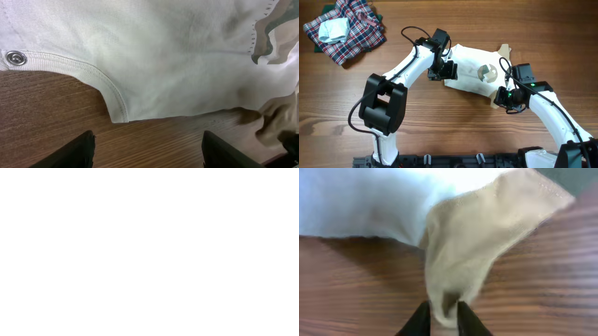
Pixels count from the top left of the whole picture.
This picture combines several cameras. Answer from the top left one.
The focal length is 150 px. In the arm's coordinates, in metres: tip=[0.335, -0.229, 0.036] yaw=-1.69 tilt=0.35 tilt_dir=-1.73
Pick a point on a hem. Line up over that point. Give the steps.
Hem: at (112, 93)
Going straight down, the gripper lands at: (131, 99)
Gap right in the image: about -0.015 m
Gap up in the image: about 0.009 m
Image right, in the arm's axes = (cos(yaw), sin(yaw)) = (cos(-1.69), sin(-1.69)) = (-0.119, -0.993)
Image up, in the arm's axes = (-sin(yaw), cos(yaw)) = (0.993, -0.119)
Move = gap right * image right + gap up * image up = -0.015 * (-0.119, -0.993) + 0.009 * (0.993, -0.119) = (0.011, 0.014) m
Goal = tip + move = (0.335, -0.229) + (0.011, 0.014) = (0.346, -0.215) m
Distance to move = sqrt(0.011^2 + 0.014^2) = 0.018 m
Lined up to begin with (within 0.02 m)? 0.018 < 0.02, so yes
